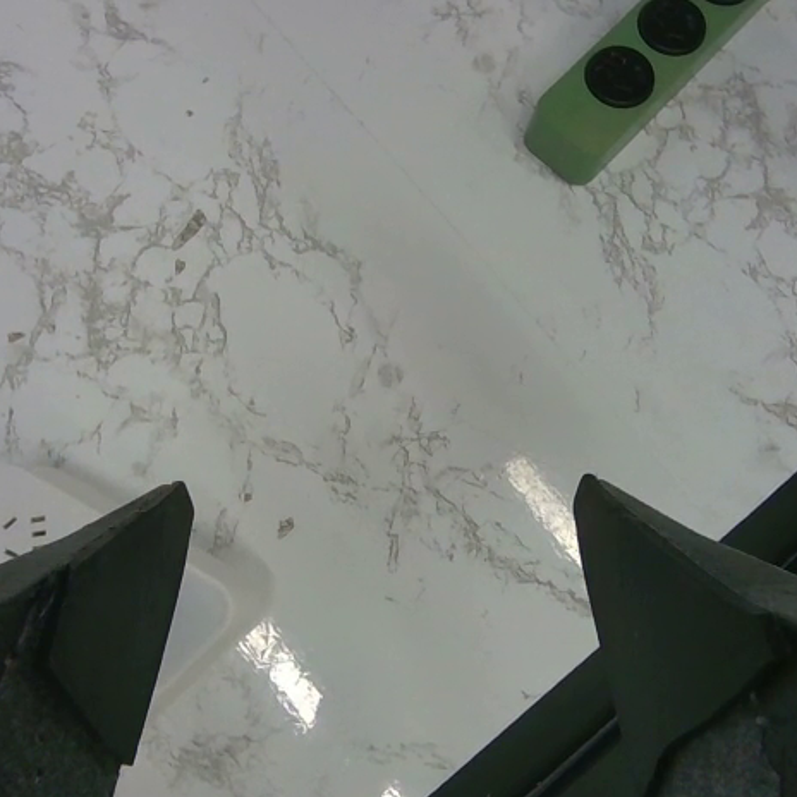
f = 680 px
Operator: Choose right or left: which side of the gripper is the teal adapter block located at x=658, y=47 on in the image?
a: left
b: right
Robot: b
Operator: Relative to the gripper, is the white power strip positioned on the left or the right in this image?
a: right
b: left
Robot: b
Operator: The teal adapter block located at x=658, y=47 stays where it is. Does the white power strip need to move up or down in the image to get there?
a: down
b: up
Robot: b
